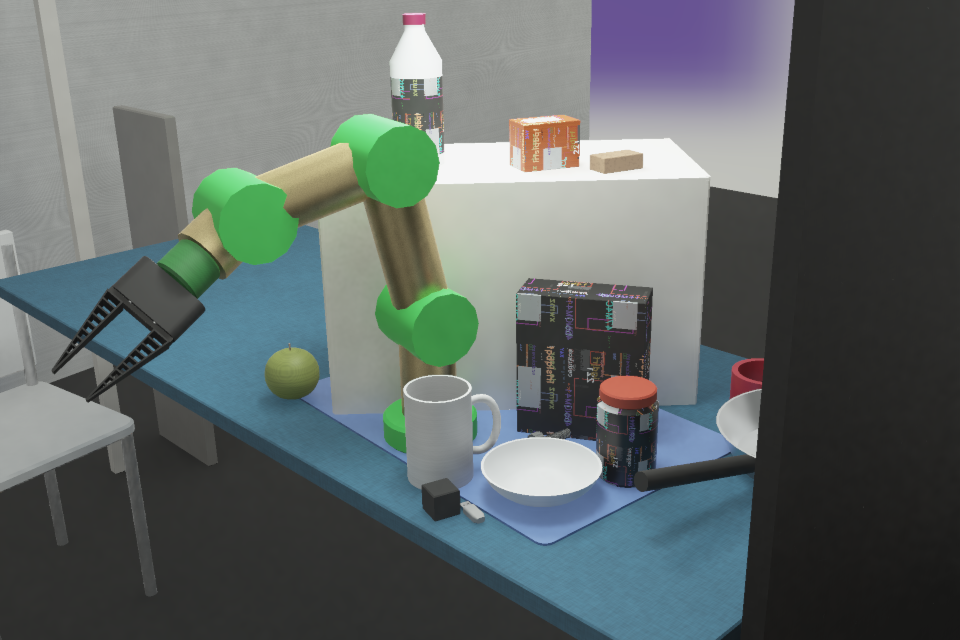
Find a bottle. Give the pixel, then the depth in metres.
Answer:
[418, 82], 1.328 metres

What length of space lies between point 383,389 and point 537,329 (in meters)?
0.243

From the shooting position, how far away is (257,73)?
4161 mm

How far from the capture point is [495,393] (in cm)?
137.9

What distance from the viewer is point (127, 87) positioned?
12.126 feet

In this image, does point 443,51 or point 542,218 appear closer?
point 542,218

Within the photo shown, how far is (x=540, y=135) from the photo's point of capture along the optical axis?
1320 millimetres

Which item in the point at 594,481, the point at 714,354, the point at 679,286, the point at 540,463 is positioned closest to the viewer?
the point at 594,481

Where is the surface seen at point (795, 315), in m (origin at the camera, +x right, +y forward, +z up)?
(0.218, 0.702, 0.003)

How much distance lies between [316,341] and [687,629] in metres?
0.875

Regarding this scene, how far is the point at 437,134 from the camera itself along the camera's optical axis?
1364mm

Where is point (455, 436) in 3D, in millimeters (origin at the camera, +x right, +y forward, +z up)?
(-28, 1166, -134)

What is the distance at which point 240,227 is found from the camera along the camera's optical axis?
111.5 cm

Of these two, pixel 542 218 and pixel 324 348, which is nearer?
pixel 542 218

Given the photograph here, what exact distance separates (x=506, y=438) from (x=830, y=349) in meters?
0.613

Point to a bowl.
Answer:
(541,471)

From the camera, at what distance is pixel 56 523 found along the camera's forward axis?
2653 millimetres

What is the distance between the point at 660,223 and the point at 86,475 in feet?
7.553

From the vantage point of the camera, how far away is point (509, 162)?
4.563ft
